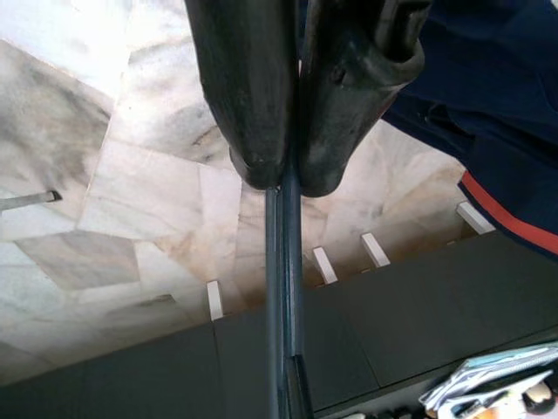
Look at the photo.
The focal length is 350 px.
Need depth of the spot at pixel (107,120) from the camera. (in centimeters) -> I'd say 79.2 centimeters.
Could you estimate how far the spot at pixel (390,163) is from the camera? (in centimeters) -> The depth is 112.2 centimeters.
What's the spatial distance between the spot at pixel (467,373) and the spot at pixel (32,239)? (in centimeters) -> 115.5 centimeters or so.
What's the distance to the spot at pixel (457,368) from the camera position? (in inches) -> Roughly 33.0 inches.
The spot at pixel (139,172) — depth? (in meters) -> Somewhere near 0.899 meters.
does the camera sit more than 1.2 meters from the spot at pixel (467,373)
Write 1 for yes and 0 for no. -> 0
